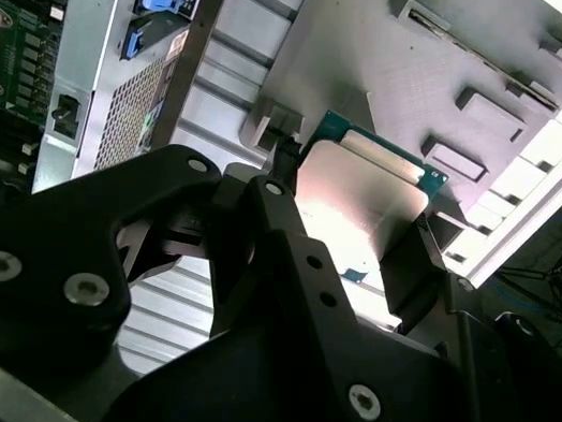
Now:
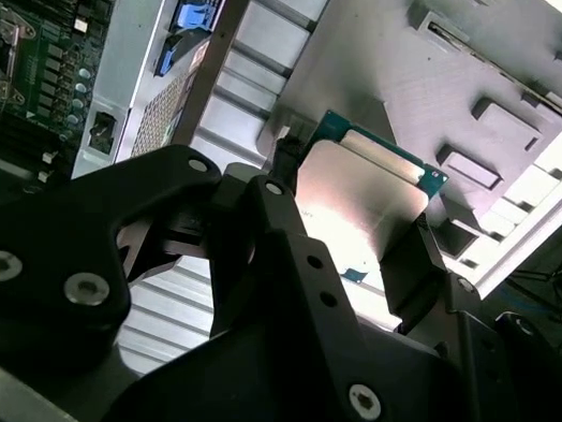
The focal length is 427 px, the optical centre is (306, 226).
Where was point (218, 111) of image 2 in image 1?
[200, 102]
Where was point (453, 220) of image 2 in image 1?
[438, 213]
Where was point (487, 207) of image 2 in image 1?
[473, 200]
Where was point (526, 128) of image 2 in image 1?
[510, 119]
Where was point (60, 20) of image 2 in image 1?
[37, 9]
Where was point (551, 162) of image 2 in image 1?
[538, 154]
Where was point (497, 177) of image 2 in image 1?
[482, 169]
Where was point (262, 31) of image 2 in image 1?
[242, 20]
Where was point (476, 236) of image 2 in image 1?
[462, 229]
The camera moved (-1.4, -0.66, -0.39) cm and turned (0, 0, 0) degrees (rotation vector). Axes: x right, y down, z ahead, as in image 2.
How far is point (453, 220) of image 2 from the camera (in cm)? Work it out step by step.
Match in image 1: (438, 213)
Lens distortion: small
Corrected for the turn = (438, 213) rotated by (0, 0, 0) degrees = (438, 213)
Shift in x = 438 − 453 = -15 px
Pixels from centre = 438 − 306 = 132 px
Depth = (focal length × move right − pixels from centre × move ahead) / shift = (427 × (-1.4) − 132 × (-0.39)) / (-15) = (-597.8 − (-51.48)) / (-15) = -546.32 / (-15) = 36.4 cm
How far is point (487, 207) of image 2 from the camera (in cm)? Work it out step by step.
Match in image 1: (473, 200)
Lens distortion: small
Corrected for the turn = (473, 200) rotated by (0, 0, 0) degrees = (473, 200)
Shift in x = 473 − 487 = -14 px
Pixels from centre = 473 − 306 = 167 px
Depth = (focal length × move right − pixels from centre × move ahead) / shift = (427 × (-1.4) − 167 × (-0.39)) / (-14) = (-597.8 − (-65.13)) / (-14) = -532.67 / (-14) = 38.0 cm
